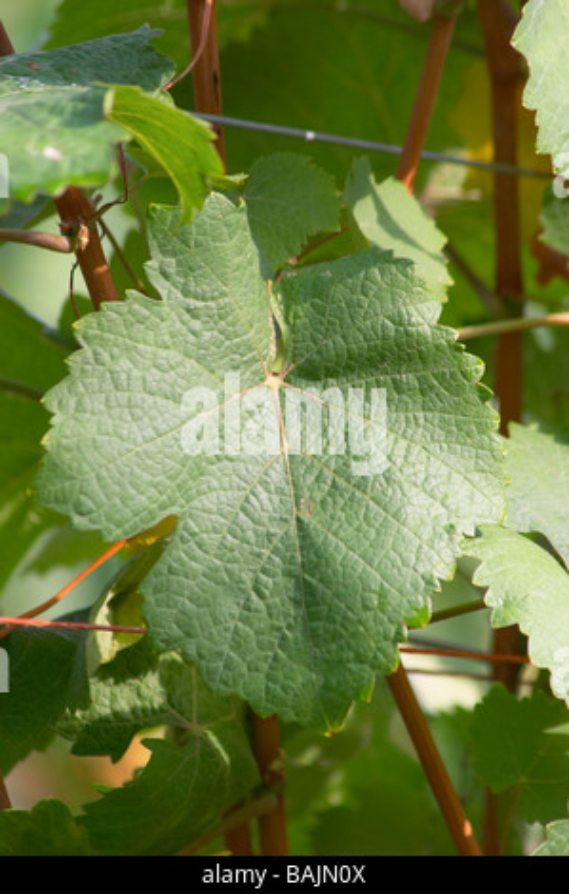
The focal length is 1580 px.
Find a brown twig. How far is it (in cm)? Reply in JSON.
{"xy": [432, 765], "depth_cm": 49.7}
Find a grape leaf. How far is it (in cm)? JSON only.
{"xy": [278, 510], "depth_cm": 43.5}
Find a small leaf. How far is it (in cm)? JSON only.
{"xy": [398, 225], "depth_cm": 51.4}
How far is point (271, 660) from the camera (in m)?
0.424
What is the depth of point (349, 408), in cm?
44.9
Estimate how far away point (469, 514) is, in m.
0.432
